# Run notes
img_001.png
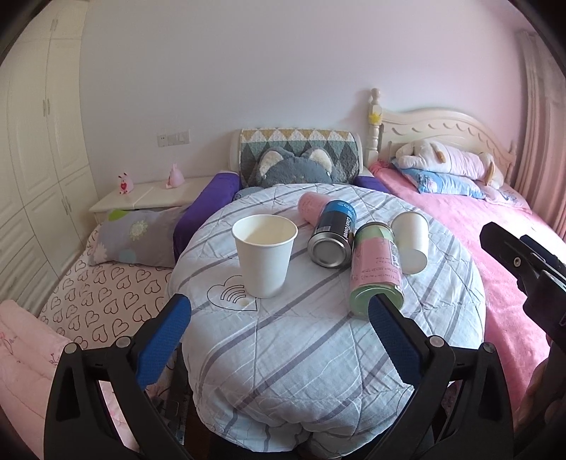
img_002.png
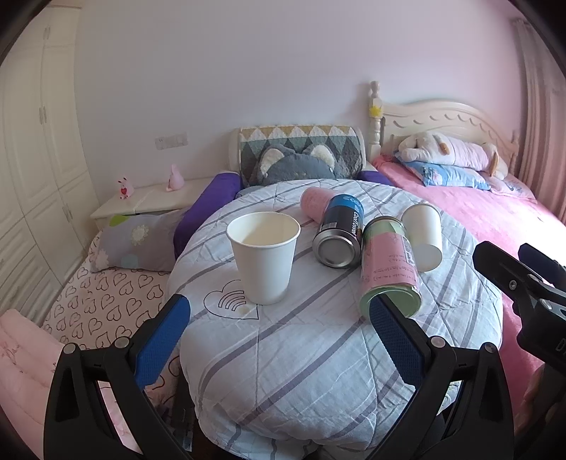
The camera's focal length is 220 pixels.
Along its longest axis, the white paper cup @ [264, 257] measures 10.0 cm.
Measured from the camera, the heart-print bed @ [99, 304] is 72.7 cm away.
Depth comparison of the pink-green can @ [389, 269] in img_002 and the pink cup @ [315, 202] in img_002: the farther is the pink cup.
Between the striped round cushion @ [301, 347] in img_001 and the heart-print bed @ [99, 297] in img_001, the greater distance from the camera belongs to the heart-print bed.
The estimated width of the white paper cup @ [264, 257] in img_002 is 6.2 cm.
